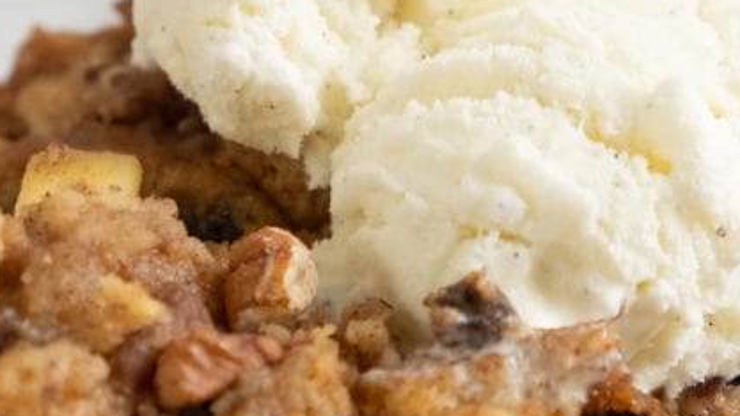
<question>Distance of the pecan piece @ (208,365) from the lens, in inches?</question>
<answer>Approx. 17.3 inches</answer>
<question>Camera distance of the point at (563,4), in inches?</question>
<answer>Approx. 19.0 inches</answer>
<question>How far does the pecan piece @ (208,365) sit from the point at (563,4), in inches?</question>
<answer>Approx. 2.8 inches</answer>
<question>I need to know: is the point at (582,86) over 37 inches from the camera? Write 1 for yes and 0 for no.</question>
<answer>0</answer>
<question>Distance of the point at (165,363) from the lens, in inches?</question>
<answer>Approx. 17.3 inches</answer>
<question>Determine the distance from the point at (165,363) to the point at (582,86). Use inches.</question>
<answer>Approx. 2.5 inches</answer>
